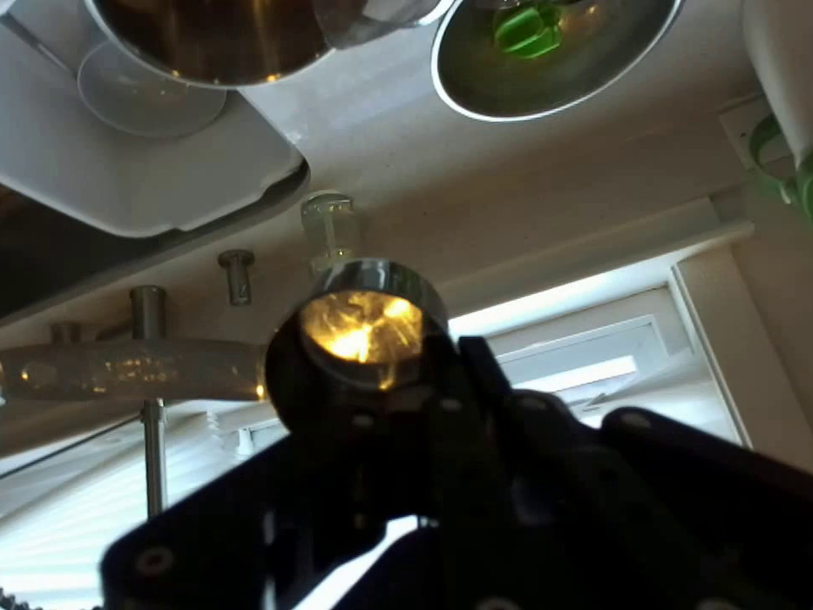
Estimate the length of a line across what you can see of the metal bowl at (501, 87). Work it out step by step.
Real size ~ 18.3 cm
Edges: (431, 61), (638, 61)
Size in the image = 638 - 431 = 207 px
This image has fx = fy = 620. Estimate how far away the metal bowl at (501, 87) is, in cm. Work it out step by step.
Depth = focal length * real size / size in the image = 620 * 18.3 / 207 = 54.8 cm
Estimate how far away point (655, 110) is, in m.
0.735
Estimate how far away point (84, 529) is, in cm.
108.7
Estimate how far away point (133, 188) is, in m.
0.816
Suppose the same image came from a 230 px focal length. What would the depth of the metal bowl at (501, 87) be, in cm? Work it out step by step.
Depth = focal length * real size / size in the image = 230 * 18.3 / 207 = 20.3 cm
